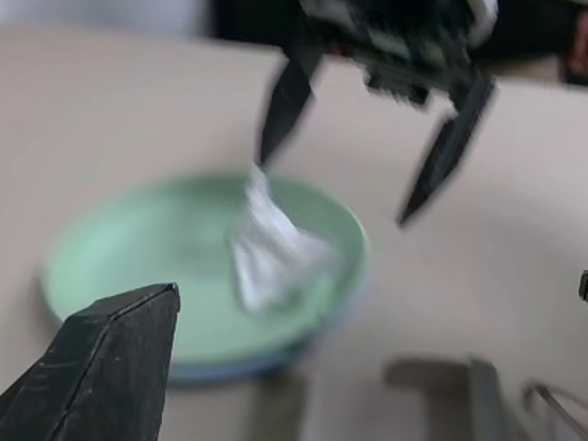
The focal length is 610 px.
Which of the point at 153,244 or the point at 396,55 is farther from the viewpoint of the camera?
the point at 153,244

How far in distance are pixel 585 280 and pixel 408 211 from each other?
0.584 feet

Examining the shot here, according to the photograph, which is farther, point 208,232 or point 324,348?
point 208,232

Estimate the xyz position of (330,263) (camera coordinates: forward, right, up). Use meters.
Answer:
(0.363, 0.022, -0.026)

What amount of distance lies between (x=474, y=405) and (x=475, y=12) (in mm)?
182

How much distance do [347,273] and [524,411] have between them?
119mm

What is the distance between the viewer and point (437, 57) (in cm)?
26.6

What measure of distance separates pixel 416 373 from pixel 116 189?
0.26m

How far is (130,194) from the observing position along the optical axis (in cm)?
40.7

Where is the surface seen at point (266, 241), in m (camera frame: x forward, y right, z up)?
(0.374, -0.016, -0.013)

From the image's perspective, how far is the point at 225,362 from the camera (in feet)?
0.98

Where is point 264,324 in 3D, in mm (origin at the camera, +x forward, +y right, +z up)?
(340, -16, -58)

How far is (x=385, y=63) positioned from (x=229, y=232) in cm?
16.4

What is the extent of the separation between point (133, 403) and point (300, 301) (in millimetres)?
268

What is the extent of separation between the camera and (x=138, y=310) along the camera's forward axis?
0.282 ft

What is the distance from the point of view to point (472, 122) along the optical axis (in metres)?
0.27

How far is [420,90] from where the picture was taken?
0.963 ft

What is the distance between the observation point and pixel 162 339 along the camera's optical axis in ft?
0.32

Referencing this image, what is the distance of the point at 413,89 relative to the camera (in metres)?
0.29

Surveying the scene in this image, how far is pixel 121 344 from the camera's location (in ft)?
0.26
